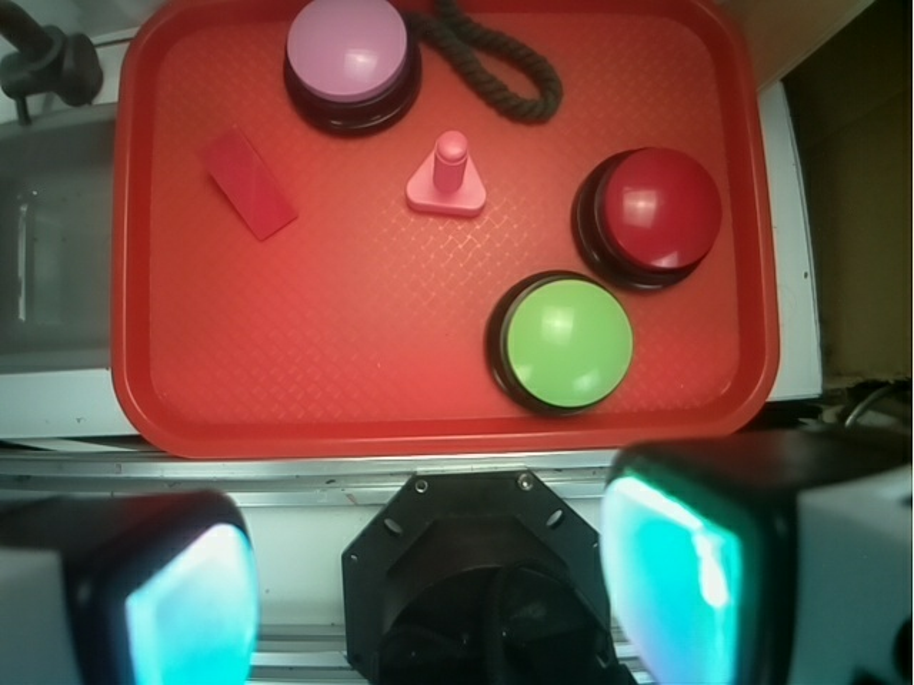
Estimate depth: the red wedge. Answer in cm. No need to be exact. Leave out the unit. 29
Let's figure out how wide the red-topped button near (657, 209) is. Answer in cm. No need to be exact. Leave out the unit. 7
The green button near (567, 338) from the red-topped button near (657, 209), distance? Answer in cm. No need to be exact. Leave out the unit. 9
Would you mind estimating how wide the red wedge is? Answer in cm. No need to be exact. Leave out the unit. 3
Need to know how long the red wedge is before moving on. Answer in cm. No need to be exact. Leave out the unit. 7
What's the camera depth reading for the pink-topped button near (349, 57)? Answer in cm. No need to be exact. Leave out the unit. 26
